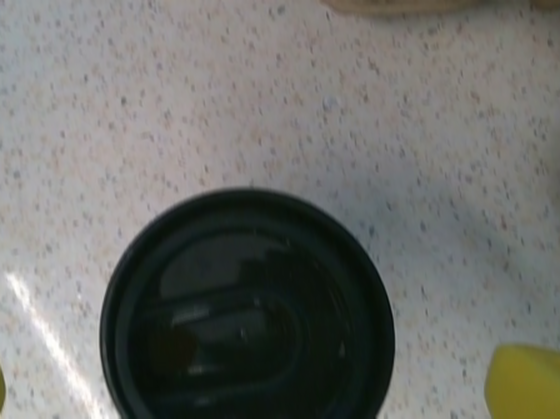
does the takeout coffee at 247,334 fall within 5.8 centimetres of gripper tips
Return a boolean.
true

